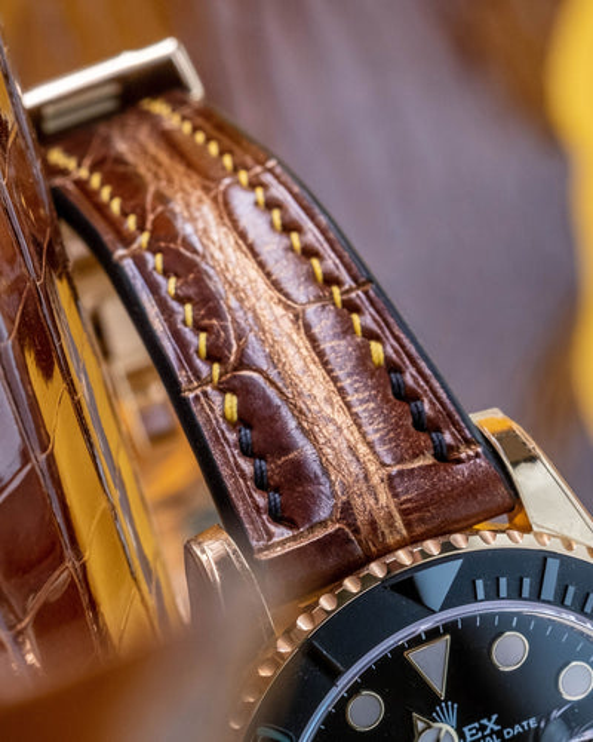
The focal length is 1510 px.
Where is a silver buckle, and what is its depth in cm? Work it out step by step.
Location: (110, 86)
Edge pixels: (28, 113), (190, 60)
Span in the image = sqrt((190 - 28)**2 + (113 - 60)**2) = 170 px
Actual span ~ 1.8 cm
Depth = focal length * actual span / span in the image = 1510 * 1.8 / 170 = 16.0 cm
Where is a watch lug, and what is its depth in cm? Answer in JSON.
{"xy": [224, 586], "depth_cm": 11.8}
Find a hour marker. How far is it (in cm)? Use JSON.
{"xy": [432, 662], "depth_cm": 11.8}
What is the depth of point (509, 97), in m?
0.202
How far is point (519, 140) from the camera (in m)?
0.204
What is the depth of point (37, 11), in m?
0.190
